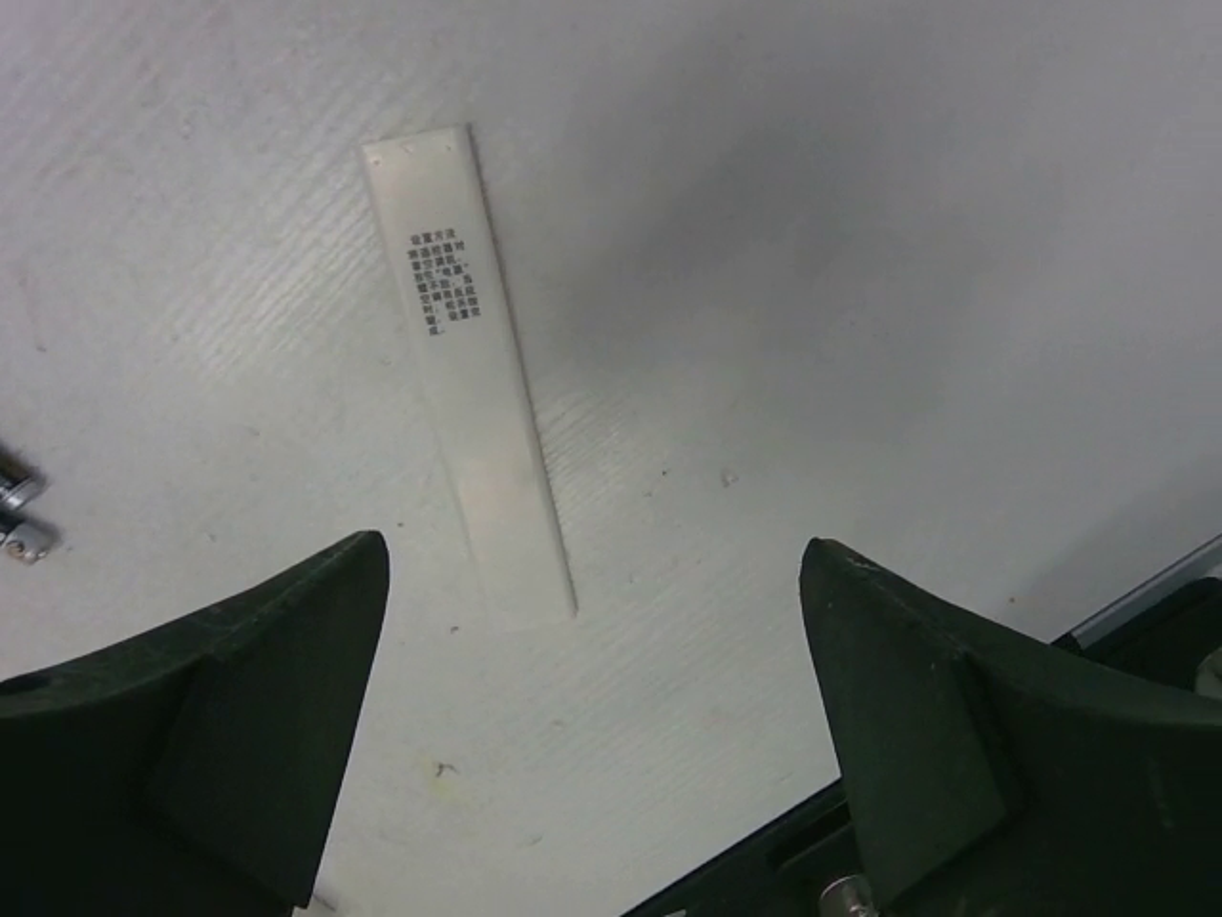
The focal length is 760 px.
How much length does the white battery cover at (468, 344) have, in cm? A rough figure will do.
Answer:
15 cm
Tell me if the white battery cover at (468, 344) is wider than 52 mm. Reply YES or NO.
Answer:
NO
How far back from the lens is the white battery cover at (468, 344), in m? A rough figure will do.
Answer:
0.21 m
